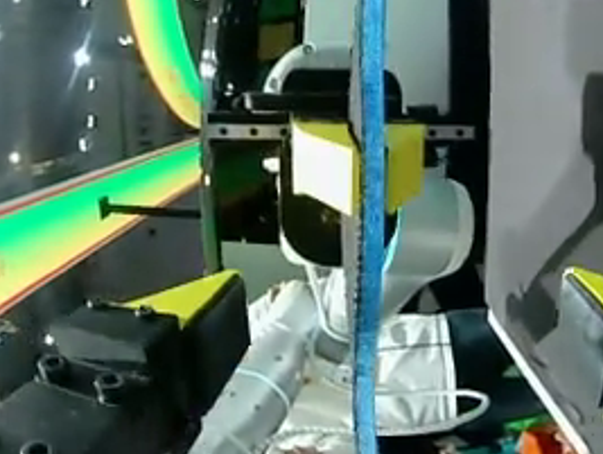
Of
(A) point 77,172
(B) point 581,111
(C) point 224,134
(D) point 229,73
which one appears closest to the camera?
(C) point 224,134

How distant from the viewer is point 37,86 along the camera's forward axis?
18.645 feet

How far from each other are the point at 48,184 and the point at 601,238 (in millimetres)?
6938

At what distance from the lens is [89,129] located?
677.5cm

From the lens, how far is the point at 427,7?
235.4 centimetres

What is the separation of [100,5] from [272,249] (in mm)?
5664

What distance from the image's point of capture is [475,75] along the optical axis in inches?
96.18

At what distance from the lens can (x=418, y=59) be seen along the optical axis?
244.4 centimetres

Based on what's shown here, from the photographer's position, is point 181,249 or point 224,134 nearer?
point 224,134

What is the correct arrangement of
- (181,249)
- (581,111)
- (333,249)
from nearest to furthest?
(333,249) < (581,111) < (181,249)

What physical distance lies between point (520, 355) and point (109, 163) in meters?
7.631

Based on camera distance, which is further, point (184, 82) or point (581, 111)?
point (184, 82)

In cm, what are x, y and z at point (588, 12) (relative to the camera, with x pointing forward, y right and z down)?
(44.4, 33.3, -24.1)

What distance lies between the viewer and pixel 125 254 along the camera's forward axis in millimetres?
7517

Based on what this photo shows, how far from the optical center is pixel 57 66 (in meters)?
5.931

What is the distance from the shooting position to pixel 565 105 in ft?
1.776

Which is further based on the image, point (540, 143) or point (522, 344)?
point (522, 344)

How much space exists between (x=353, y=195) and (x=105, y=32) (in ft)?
25.312

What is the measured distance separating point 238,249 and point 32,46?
15.755ft

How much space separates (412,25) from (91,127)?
5.888 meters

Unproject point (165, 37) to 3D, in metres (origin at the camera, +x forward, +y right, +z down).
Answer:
(6.508, -2.099, -2.650)

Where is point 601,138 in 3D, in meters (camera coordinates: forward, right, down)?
(0.456, 0.335, -0.087)

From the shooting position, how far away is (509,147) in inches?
30.93
